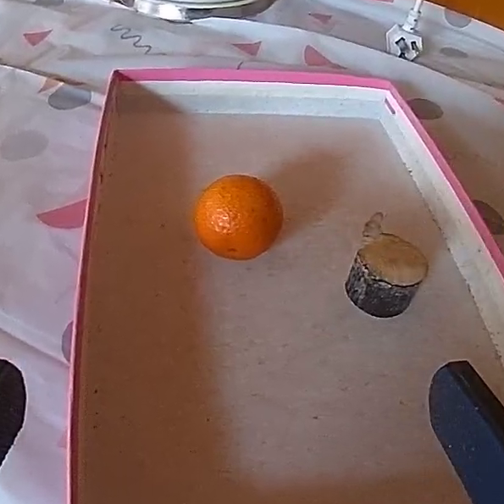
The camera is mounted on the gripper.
Question: For the orange at 237,215 to reach the pink-rimmed tray at 261,475, which vertical direction in the image does it need to move?
Answer: down

Question: Does the width of the orange at 237,215 fall short of 0.02 m? True or false?
Answer: False

